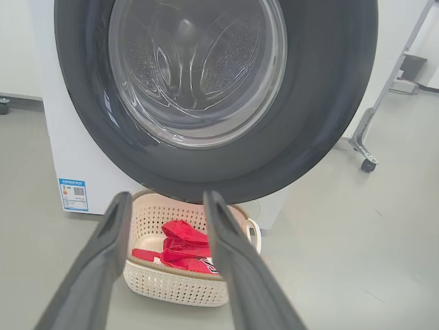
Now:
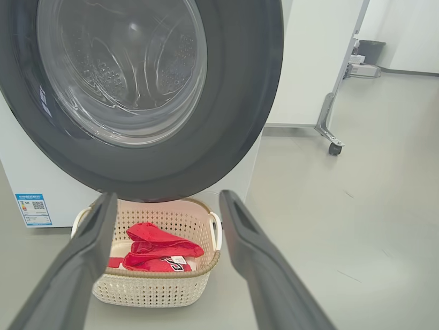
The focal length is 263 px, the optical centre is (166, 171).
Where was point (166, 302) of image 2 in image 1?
[198, 301]
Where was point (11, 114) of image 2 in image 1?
[63, 100]
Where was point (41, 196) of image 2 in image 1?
[83, 183]
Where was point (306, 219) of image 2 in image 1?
[334, 234]
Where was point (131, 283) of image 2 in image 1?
[169, 278]
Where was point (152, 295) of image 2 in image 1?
[187, 293]
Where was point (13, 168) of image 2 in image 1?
[57, 152]
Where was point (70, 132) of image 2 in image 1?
[121, 124]
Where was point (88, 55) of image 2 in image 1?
[147, 49]
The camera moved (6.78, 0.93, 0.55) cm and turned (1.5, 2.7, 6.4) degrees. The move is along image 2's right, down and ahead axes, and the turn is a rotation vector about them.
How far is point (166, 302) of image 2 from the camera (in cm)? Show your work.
Match in image 1: (198, 301)
Lens distortion: small
Corrected for the turn = (198, 301) rotated by (-1.5, -2.7, -6.4) degrees = (201, 305)
Shift in x = 201 - 166 = 35 px
Pixels from centre = 201 - 166 = 35 px
Depth = (focal length · move right - pixels from centre · move ahead) / shift = (263 · 6.78 - 35 · 0.55) / 35 = (1783.14 - 19.25) / 35 = 1763.89 / 35 = 50.4 cm
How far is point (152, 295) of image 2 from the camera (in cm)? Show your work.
Match in image 1: (187, 293)
Lens distortion: small
Corrected for the turn = (187, 293) rotated by (-1.5, -2.7, -6.4) degrees = (189, 299)
Shift in x = 189 - 152 = 37 px
Pixels from centre = 189 - 166 = 23 px
Depth = (focal length · move right - pixels from centre · move ahead) / shift = (263 · 6.78 - 23 · 0.55) / 37 = (1783.14 - 12.65) / 37 = 1770.49 / 37 = 47.9 cm
